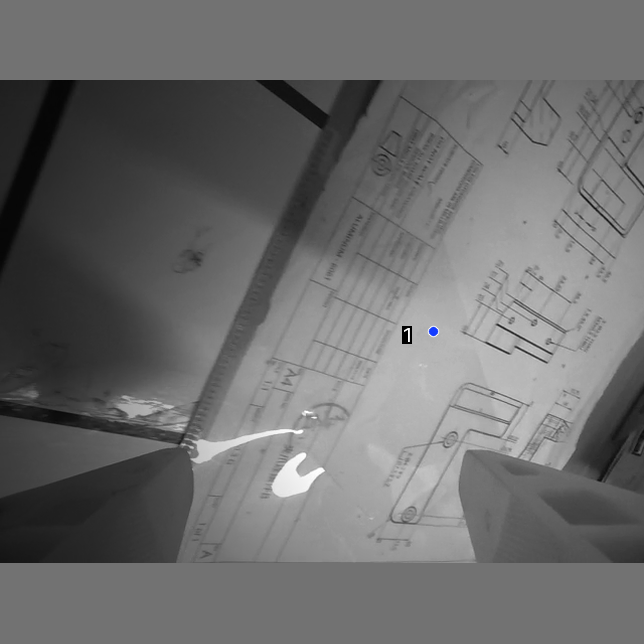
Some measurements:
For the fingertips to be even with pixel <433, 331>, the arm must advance 0.06 m.
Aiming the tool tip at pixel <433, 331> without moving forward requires 0.04 m right and 0.00 m up.
